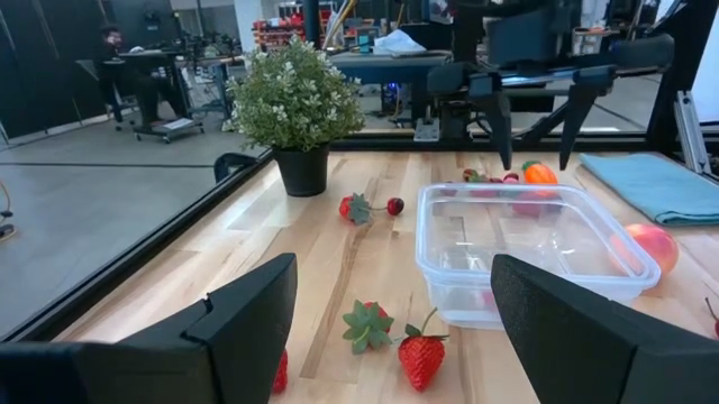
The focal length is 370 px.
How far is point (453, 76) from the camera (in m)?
0.33
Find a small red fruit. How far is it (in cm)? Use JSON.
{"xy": [396, 203], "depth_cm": 47.7}
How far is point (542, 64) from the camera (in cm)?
27.7
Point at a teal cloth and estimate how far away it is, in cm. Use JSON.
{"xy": [675, 196], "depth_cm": 45.4}
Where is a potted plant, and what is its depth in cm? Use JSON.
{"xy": [298, 111], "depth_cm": 47.0}
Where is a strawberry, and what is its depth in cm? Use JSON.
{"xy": [420, 351], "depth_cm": 25.5}
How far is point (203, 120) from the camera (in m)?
3.67
